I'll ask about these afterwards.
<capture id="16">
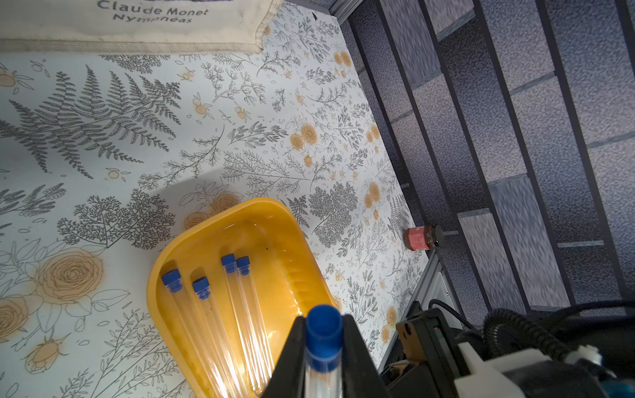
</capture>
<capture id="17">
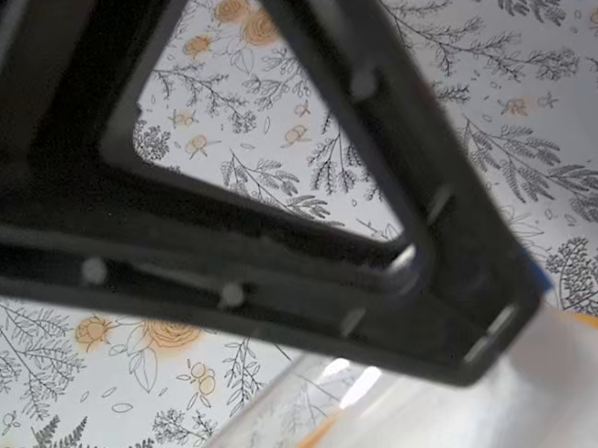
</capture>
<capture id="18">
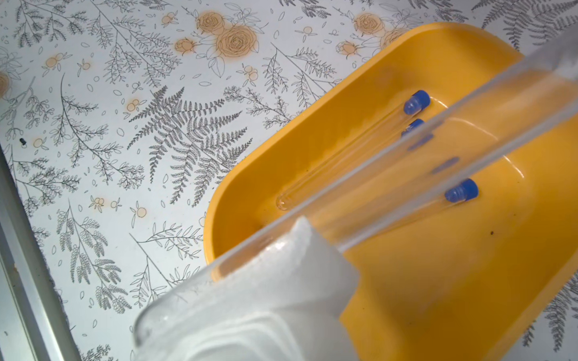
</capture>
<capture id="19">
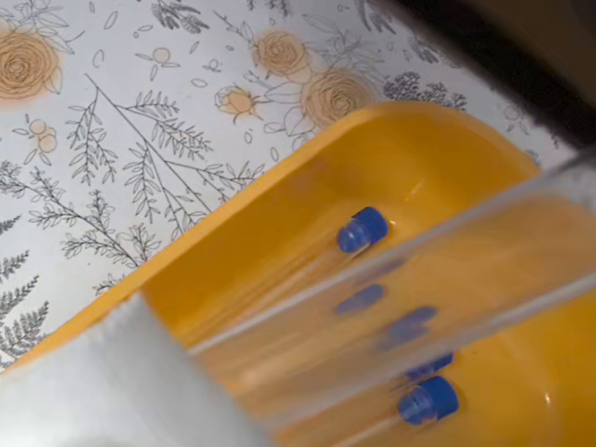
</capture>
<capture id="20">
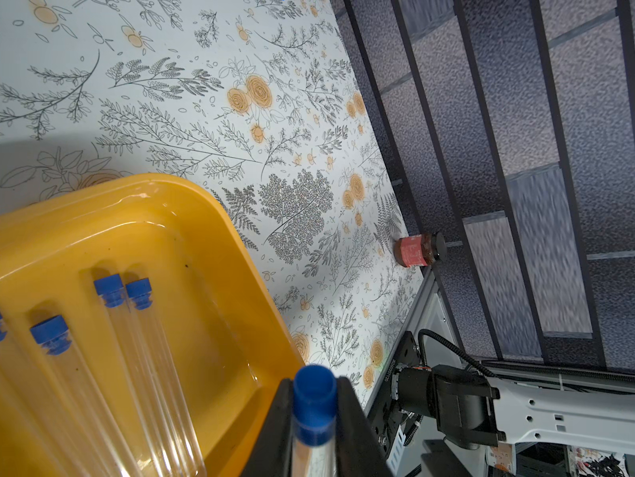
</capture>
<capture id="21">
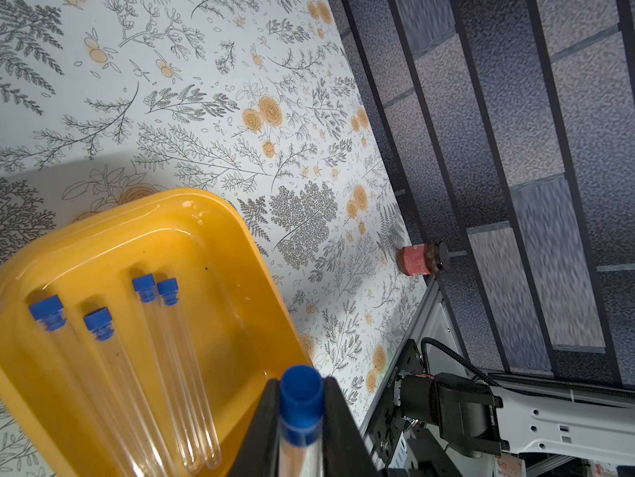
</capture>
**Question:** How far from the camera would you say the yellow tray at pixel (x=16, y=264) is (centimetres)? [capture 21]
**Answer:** I'd estimate 12.4 cm.

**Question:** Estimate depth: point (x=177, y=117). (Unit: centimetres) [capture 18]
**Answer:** I'd estimate 26.6 cm.

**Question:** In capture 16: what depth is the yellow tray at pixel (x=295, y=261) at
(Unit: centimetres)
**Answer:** It's about 30.9 cm away.

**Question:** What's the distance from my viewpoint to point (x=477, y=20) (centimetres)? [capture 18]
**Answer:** It's 28.0 cm away.

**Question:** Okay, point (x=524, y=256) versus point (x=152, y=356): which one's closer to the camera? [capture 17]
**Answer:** The closer one is point (x=524, y=256).

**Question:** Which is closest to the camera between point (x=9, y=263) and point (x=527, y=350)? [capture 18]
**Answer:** Point (x=527, y=350) is nearer the lens.

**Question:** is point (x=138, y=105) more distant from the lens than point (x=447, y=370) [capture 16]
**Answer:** yes

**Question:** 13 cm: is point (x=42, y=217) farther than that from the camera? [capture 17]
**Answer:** no

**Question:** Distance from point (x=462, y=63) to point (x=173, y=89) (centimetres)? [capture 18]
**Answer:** It comes to 26.3 cm.

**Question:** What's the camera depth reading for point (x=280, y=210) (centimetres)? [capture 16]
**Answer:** It's about 27.9 cm away.

